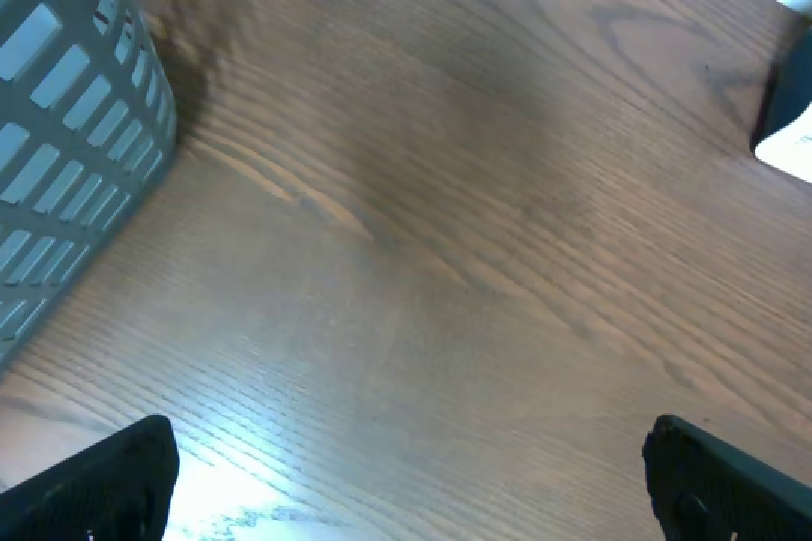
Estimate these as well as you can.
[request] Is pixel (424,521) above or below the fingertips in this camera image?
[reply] below
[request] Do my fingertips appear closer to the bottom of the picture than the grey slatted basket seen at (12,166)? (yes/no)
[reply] yes
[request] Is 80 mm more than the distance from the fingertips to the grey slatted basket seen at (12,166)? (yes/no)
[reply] no
